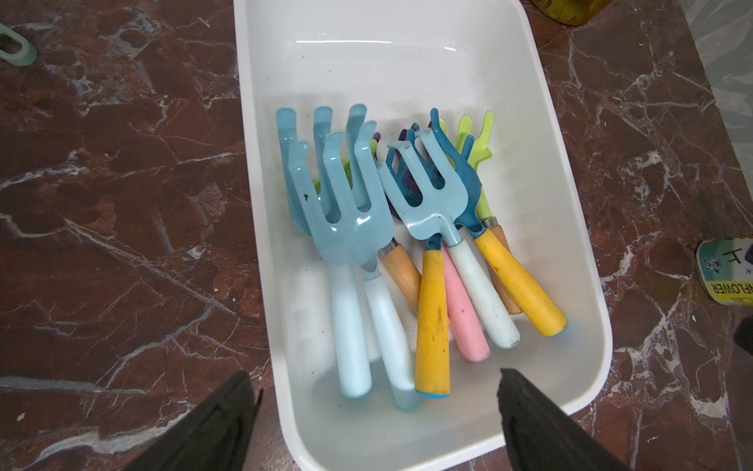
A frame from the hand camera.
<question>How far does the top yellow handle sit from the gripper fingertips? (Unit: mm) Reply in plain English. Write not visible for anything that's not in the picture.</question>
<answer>The separation between the fingertips and the top yellow handle measures 118 mm.</answer>
